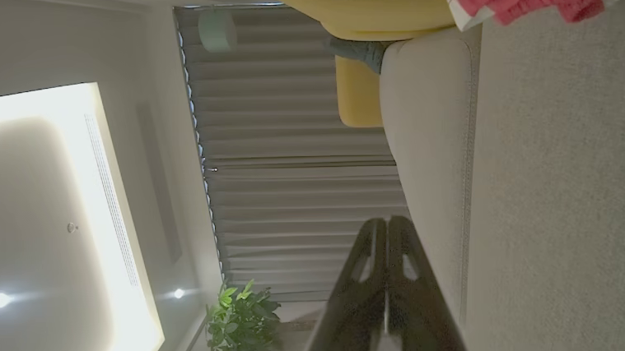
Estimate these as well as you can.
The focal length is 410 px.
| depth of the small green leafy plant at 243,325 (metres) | 3.68 |
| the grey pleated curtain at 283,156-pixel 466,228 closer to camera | pixel 466,228 |
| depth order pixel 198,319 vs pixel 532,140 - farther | pixel 198,319 |
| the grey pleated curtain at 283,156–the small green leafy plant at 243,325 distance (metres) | 1.62 |
